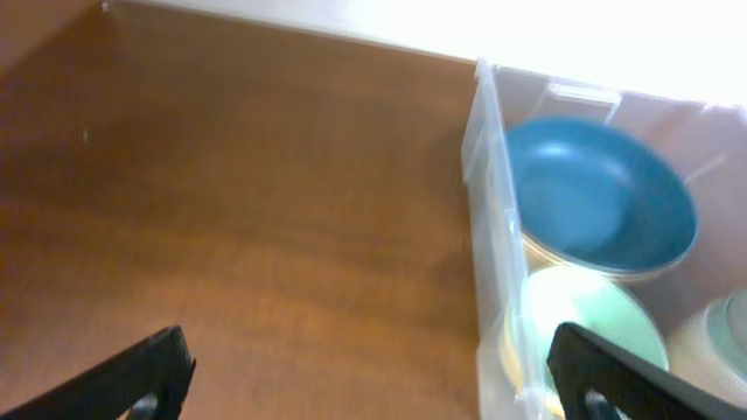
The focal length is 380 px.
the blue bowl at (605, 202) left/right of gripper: Right
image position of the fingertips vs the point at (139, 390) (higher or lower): Higher
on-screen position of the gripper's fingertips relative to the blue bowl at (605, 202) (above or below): Below
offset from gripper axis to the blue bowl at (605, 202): 268 mm right / 112 mm down
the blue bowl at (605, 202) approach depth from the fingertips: 328 mm
